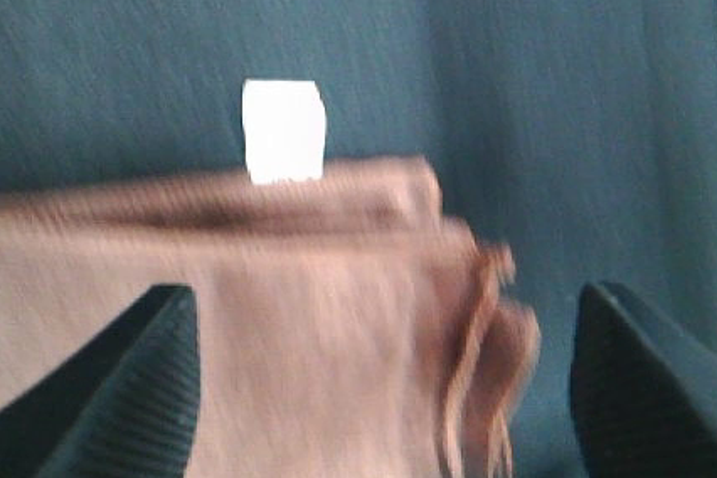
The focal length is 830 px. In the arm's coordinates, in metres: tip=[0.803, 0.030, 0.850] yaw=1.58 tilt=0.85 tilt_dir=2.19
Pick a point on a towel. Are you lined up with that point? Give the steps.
Towel: pixel (367, 355)
Going straight down, the gripper lands at: (47, 277)
Error right in the picture ≈ 0.108 m
Error up in the picture ≈ -0.031 m
Picture right, in the arm's axes = (cos(yaw), sin(yaw)) = (cos(1.58), sin(1.58)) = (-0.009, 1.000)
Picture up, in the arm's axes = (-sin(yaw), cos(yaw)) = (-1.000, -0.009)
Move = error right × picture right + error up × picture up = 0.108 × (-0.009, 1.000) + (-0.031) × (-1.000, -0.009) = (0.030, 0.108) m
Target = tip + move = (0.803, 0.030) + (0.030, 0.108) = (0.833, 0.138) m
Length of the move = √(0.030² + 0.108²) = 0.112 m
Lined up (within 0.02 m)? 0.112 ≥ 0.02, so no
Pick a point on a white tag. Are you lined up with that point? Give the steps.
White tag: pixel (281, 110)
Going straight down, the gripper lands at: (47, 277)
Error right in the picture ≈ 0.069 m
Error up in the picture ≈ 0.047 m
Picture right, in the arm's axes = (cos(yaw), sin(yaw)) = (cos(1.58), sin(1.58)) = (-0.009, 1.000)
Picture up, in the arm's axes = (-sin(yaw), cos(yaw)) = (-1.000, -0.009)
Move = error right × picture right + error up × picture up = 0.069 × (-0.009, 1.000) + 0.047 × (-1.000, -0.009) = (-0.048, 0.069) m
Target = tip + move = (0.803, 0.030) + (-0.048, 0.069) = (0.755, 0.099) m
Length of the move = √((-0.048)² + 0.069²) = 0.084 m
Lined up (within 0.02 m)? 0.084 ≥ 0.02, so no
